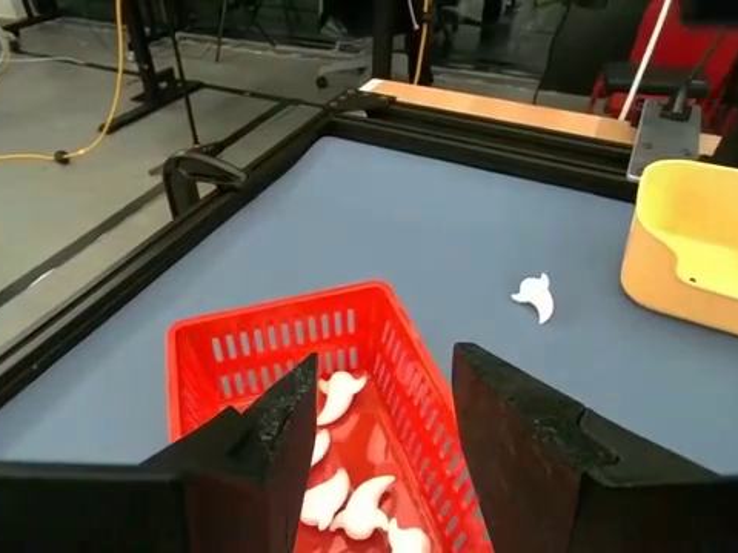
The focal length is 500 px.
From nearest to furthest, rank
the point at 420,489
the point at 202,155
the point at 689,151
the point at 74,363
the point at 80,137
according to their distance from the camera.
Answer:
1. the point at 420,489
2. the point at 74,363
3. the point at 202,155
4. the point at 689,151
5. the point at 80,137

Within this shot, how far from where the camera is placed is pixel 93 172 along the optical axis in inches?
80.38

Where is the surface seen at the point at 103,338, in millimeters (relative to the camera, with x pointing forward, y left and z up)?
(294, 165, -39)

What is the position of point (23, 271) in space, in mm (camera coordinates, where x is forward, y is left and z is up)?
(1542, 1140, 18)

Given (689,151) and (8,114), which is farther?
(8,114)

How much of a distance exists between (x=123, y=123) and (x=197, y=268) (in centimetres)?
246.6

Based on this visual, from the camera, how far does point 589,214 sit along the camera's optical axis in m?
0.41

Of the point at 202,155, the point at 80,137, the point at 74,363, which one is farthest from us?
the point at 80,137

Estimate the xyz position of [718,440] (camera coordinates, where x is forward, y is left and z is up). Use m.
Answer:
(0.262, -0.174, -0.082)

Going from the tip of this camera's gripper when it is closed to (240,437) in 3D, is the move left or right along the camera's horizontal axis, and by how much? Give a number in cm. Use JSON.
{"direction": "left", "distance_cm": 1.8}

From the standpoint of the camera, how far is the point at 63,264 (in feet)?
5.16

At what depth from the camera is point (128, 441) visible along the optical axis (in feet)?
0.80

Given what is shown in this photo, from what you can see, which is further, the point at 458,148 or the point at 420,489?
the point at 458,148

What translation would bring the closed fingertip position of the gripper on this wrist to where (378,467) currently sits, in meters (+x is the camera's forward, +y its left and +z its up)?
(0.127, -0.004, -0.071)

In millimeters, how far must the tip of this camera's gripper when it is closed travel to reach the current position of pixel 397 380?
138

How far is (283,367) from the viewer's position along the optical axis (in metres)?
0.26

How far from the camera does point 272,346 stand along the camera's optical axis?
0.25 meters

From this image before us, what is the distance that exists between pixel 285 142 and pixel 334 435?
0.30 metres

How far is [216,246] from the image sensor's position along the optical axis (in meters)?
0.37

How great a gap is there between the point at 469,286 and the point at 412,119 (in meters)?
0.25

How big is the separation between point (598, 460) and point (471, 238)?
33.2cm

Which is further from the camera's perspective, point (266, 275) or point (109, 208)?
point (109, 208)

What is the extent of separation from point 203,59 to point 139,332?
3323 millimetres

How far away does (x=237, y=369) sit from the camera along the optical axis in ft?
0.83

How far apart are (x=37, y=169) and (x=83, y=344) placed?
224.2 cm

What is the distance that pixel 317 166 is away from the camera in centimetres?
46.4

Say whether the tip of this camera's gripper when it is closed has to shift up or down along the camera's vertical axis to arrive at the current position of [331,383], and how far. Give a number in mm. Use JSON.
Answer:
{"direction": "down", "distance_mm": 36}
